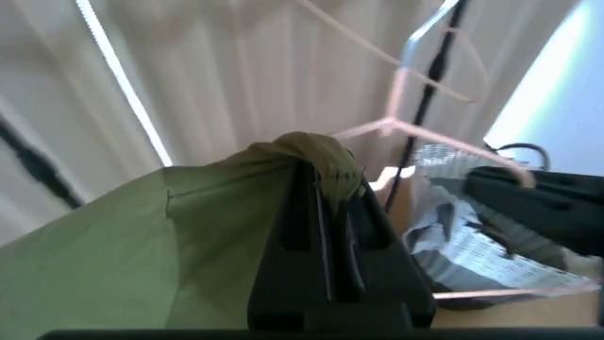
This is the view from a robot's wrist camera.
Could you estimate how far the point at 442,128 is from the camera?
1.313 metres
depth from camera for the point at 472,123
1.377 metres
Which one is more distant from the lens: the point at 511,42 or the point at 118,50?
the point at 511,42
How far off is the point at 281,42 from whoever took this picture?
0.772 metres
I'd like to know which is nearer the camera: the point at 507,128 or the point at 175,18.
the point at 175,18
